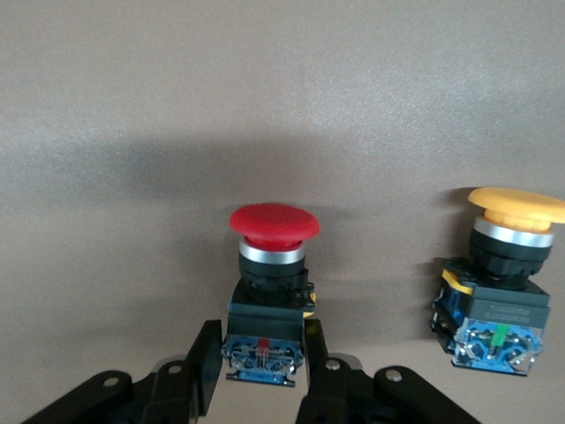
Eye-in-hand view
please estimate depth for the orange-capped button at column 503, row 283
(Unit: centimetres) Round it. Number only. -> 14
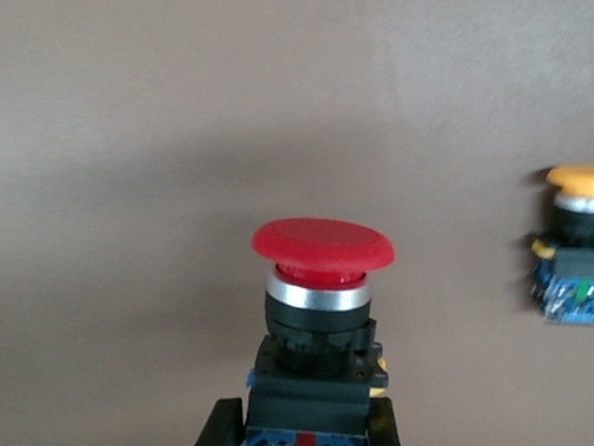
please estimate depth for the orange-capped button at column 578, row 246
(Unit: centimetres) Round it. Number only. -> 25
